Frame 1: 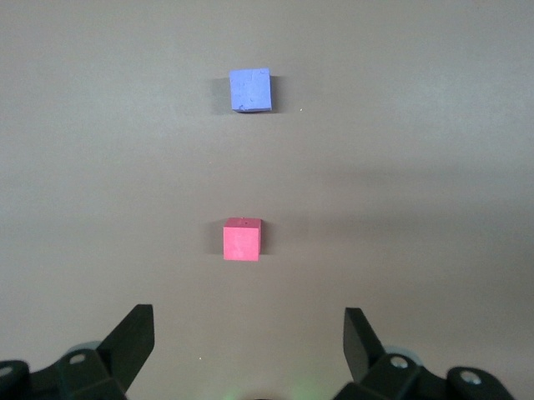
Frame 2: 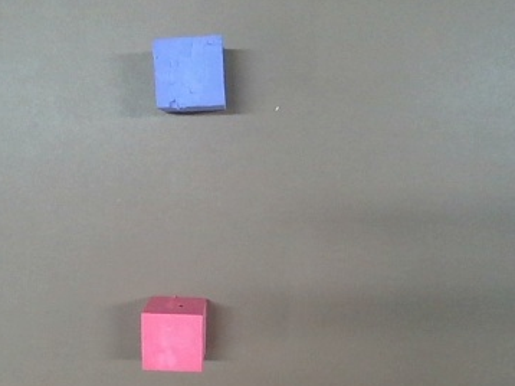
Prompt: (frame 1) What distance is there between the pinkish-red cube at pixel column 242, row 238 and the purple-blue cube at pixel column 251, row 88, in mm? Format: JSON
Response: {"value_mm": 243}

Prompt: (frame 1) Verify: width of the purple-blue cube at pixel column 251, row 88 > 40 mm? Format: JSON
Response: {"value": true}

